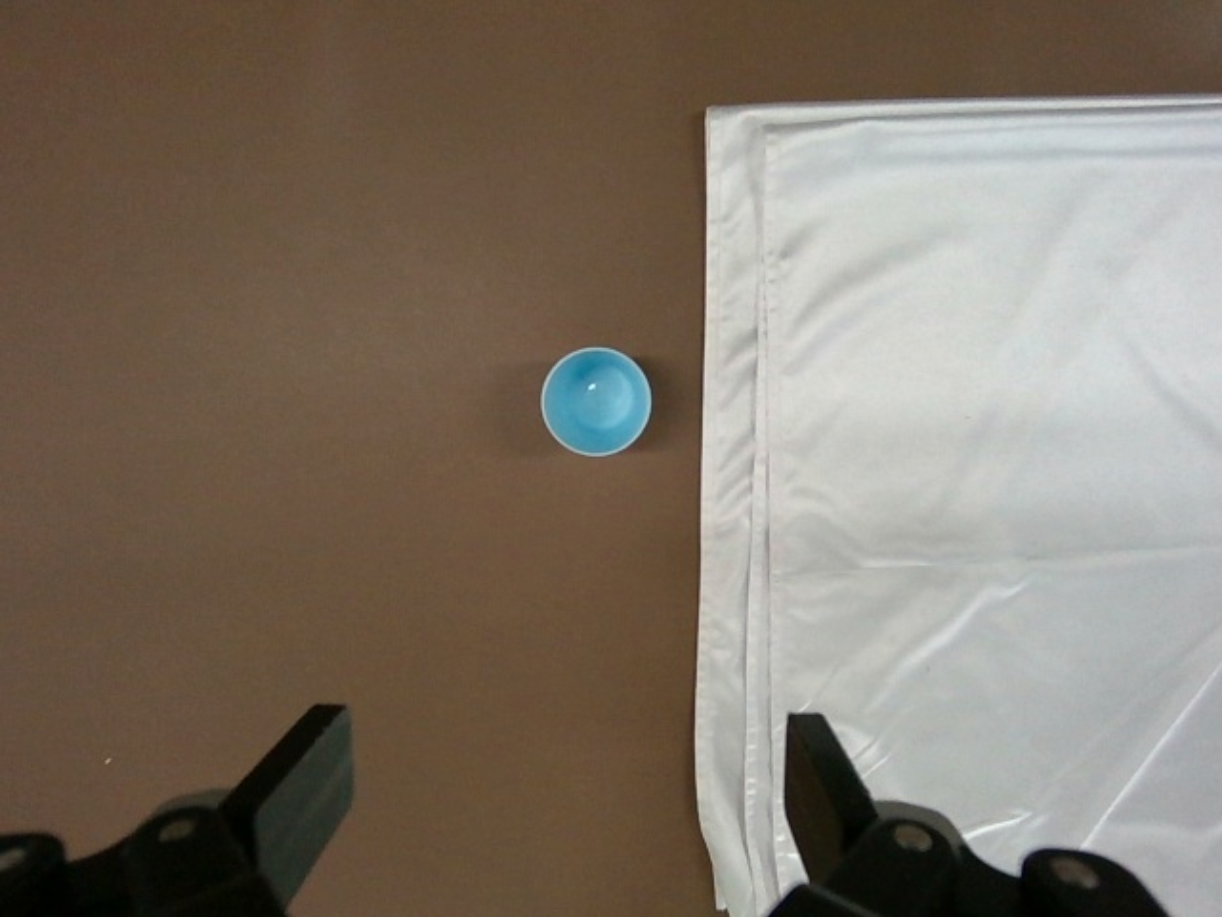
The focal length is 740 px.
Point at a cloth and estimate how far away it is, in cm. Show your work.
Position in the image: (961, 478)
Endpoints: (958, 102), (958, 824)
Size in the image = 824 - 102 = 722 px
Physical size: about 59.6 cm
Distance from the camera = focal length * physical size / size in the image = 740 * 59.6 / 722 = 61.1 cm
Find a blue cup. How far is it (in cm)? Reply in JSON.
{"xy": [596, 400], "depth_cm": 60.2}
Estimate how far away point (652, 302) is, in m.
0.593
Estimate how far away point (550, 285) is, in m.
0.593
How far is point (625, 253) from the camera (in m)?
0.588
